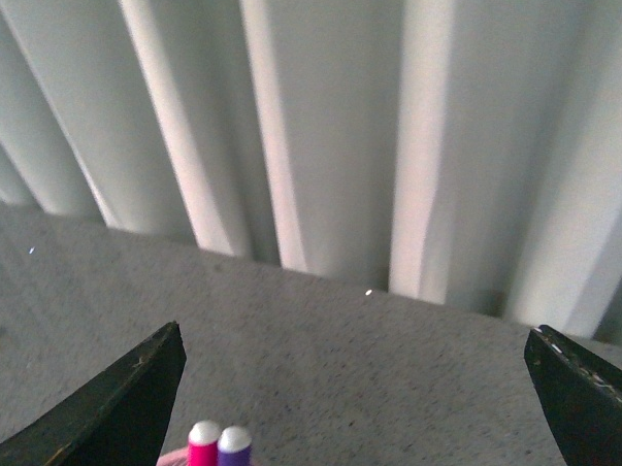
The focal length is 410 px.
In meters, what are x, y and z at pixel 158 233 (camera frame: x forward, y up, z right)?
(0.554, -0.001, -0.206)

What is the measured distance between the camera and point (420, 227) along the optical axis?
361 millimetres

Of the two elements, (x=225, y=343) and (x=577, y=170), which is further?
(x=225, y=343)

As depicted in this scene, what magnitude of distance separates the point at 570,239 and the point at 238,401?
29.9cm

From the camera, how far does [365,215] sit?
44.3cm

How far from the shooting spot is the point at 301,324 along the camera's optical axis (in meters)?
0.41

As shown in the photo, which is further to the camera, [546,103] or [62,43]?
[62,43]

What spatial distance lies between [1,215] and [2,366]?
33.7cm

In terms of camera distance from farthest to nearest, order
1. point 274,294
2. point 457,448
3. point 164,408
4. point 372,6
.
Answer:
point 274,294
point 372,6
point 457,448
point 164,408

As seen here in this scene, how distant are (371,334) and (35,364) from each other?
1.051 ft

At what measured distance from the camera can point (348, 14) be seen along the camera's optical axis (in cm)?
31.3

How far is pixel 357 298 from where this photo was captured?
42.8cm

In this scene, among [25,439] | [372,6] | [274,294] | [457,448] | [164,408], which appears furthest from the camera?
[274,294]

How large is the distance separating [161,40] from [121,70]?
10.3cm

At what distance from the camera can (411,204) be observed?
0.36 meters

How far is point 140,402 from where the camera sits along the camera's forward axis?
0.261 feet

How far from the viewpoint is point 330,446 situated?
0.991ft

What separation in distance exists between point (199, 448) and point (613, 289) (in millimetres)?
347

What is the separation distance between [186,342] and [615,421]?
0.38 meters

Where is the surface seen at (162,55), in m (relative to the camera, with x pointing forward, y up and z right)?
(0.347, 0.150, -0.125)

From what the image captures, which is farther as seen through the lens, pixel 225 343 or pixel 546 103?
pixel 225 343

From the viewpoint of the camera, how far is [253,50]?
0.31 m

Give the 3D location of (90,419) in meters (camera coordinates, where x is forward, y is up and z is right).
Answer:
(0.067, -0.031, -0.037)
